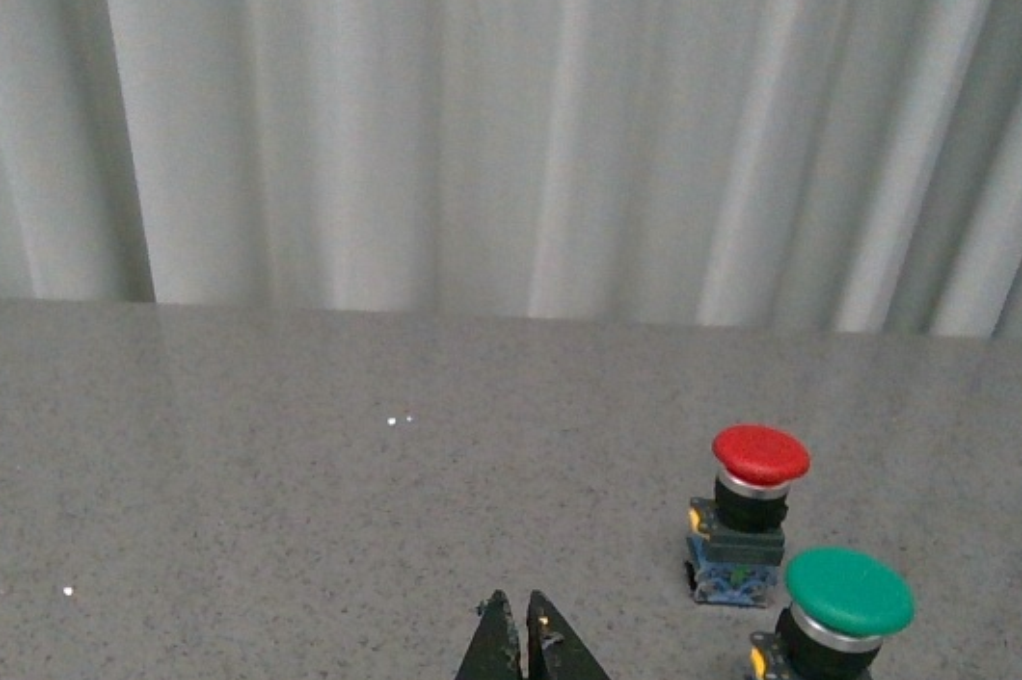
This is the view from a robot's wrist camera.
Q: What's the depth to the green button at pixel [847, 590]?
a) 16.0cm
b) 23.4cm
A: b
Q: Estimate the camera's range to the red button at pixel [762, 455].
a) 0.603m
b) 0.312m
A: b
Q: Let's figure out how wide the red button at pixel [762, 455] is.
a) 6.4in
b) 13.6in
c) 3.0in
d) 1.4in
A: d
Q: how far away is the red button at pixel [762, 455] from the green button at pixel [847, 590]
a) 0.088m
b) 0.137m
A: a
